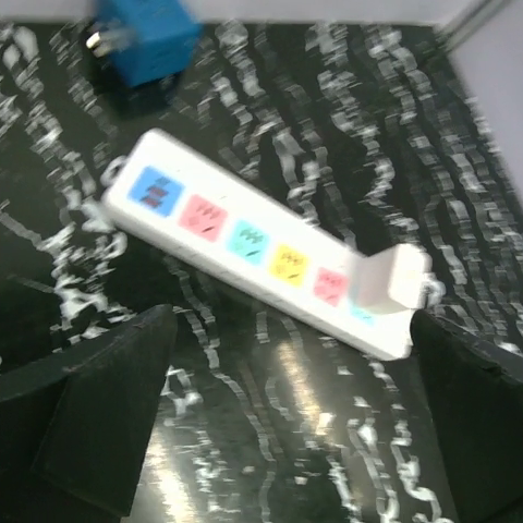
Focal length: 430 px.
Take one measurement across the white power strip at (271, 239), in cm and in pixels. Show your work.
Physical span ≈ 8.4 cm
Endpoints: (248, 292), (286, 208)
Apparent span = sqrt((286 - 248)^2 + (292 - 208)^2) = 92 px
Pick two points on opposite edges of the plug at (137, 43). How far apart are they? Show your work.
Physical span ≈ 9.4 cm
Endpoints: (86, 43), (195, 43)
Apparent span = 195 - 86 = 109 px
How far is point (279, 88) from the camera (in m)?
0.47
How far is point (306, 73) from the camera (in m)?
0.49
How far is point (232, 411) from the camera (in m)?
0.35
